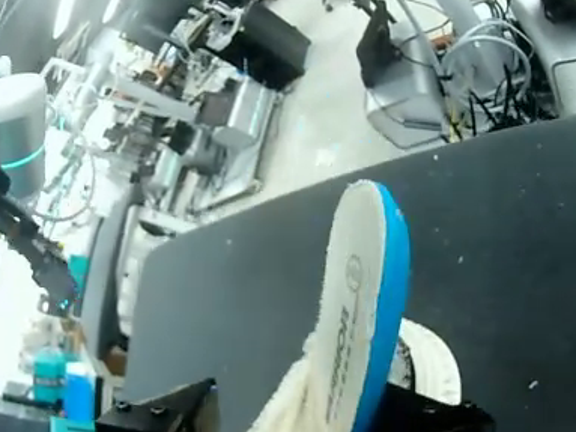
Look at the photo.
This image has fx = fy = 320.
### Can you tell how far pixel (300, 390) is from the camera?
0.134 m.

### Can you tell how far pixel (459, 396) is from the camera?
0.117 m.

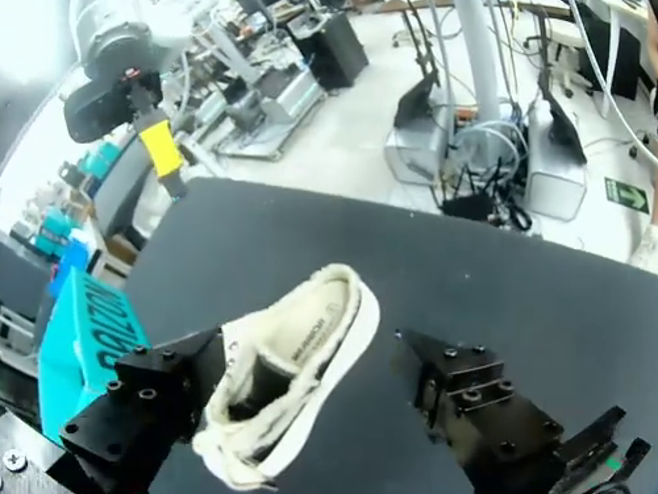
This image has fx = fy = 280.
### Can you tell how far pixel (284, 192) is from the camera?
0.437 m.

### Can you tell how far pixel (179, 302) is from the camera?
0.427 m.

